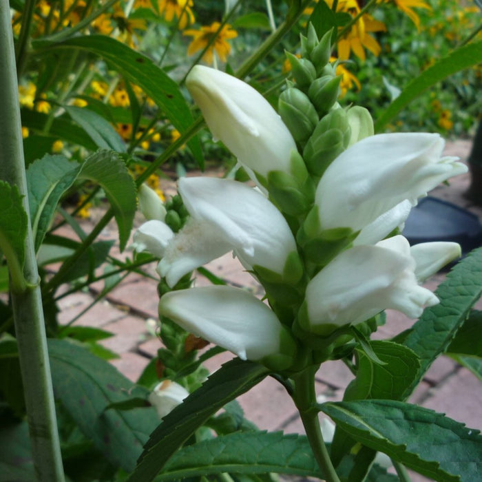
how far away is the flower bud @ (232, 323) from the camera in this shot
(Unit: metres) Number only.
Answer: 0.235
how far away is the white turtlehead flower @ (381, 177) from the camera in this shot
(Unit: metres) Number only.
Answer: 0.225
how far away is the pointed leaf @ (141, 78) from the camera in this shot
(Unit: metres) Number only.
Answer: 0.349
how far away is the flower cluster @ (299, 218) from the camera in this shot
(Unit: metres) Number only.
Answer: 0.240
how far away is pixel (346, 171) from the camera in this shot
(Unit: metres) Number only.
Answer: 0.227
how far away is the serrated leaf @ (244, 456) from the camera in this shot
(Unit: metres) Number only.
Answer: 0.303
